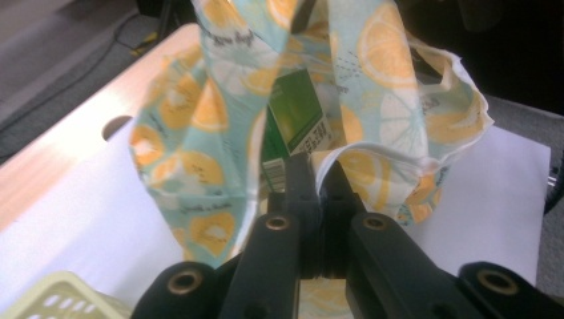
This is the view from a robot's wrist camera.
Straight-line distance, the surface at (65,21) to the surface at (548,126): 2.406 metres.
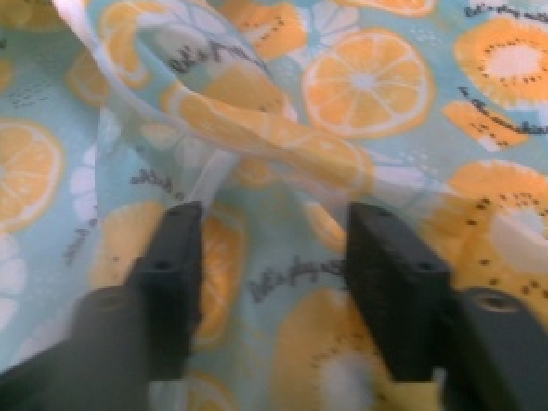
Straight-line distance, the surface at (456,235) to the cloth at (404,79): 0.078 metres.
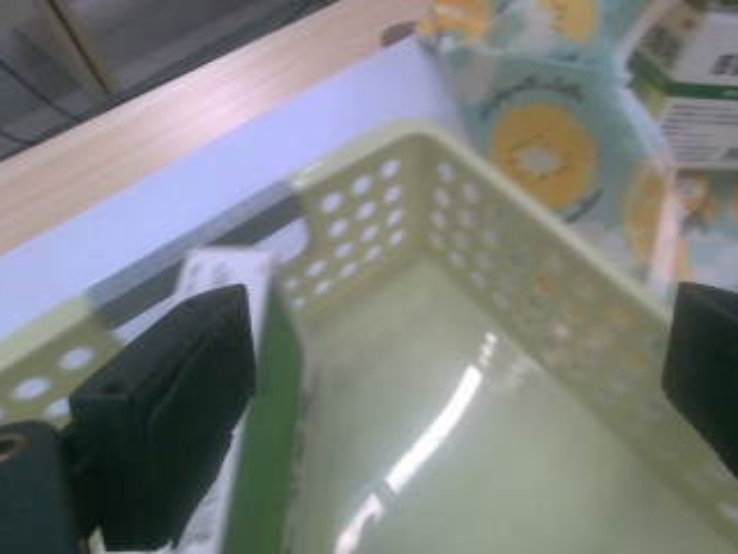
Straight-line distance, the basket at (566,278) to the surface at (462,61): 0.108 metres.
